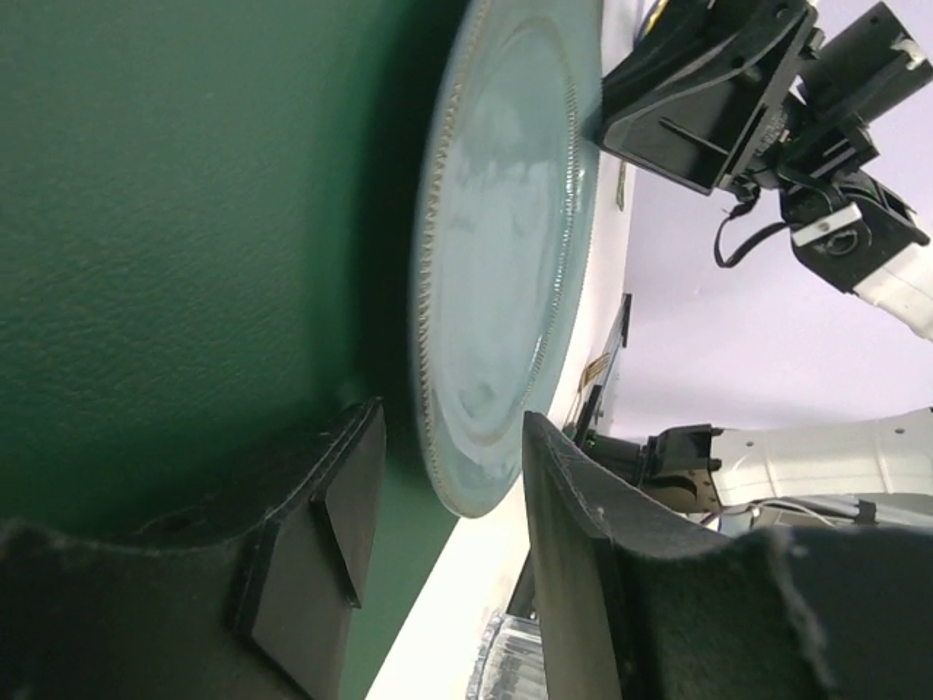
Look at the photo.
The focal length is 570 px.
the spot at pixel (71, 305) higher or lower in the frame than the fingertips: higher
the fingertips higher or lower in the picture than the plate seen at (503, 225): lower
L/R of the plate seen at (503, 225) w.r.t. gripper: right
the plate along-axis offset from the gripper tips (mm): 110
